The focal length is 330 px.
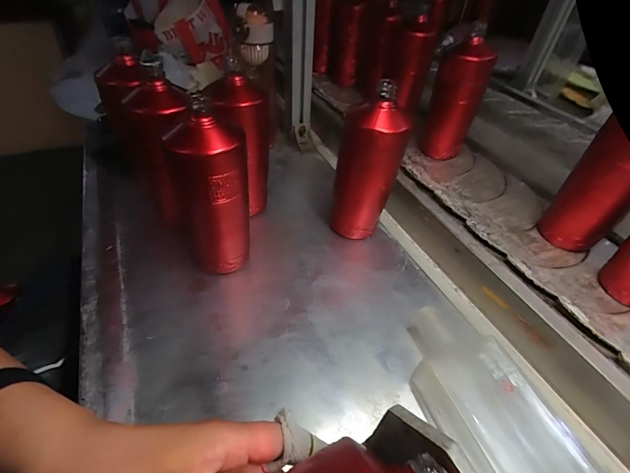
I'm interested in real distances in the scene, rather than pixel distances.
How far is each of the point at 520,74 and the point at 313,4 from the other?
0.69 m

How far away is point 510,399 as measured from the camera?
0.995ft

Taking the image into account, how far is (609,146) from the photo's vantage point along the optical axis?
0.40 m

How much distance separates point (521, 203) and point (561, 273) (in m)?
0.16

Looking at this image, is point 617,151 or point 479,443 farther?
point 617,151

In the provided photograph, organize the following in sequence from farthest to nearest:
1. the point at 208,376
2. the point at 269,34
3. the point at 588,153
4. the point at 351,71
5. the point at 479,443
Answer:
the point at 351,71 → the point at 269,34 → the point at 588,153 → the point at 208,376 → the point at 479,443

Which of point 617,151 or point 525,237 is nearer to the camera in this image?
point 617,151

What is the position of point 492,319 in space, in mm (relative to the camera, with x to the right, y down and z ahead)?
(240, 112, 454)

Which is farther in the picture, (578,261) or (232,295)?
(578,261)

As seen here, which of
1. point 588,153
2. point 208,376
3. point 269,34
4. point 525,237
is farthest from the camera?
point 269,34

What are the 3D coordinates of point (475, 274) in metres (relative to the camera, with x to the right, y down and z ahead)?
(0.220, 0.052, 0.461)

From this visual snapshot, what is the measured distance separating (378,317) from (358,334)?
36mm

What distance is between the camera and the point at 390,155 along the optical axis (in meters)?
0.42

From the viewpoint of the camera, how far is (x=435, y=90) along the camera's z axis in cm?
61.2

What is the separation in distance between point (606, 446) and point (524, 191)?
39.3 cm

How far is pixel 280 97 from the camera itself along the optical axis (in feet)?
2.61

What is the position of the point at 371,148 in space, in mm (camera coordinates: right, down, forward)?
(67, -105, 403)

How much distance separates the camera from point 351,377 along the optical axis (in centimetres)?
35.2

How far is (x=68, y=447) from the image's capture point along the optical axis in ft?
0.58

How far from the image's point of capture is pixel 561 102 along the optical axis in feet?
3.34

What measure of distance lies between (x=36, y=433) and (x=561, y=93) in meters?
1.31

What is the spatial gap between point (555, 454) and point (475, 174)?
474mm

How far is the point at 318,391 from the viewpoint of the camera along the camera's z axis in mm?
335
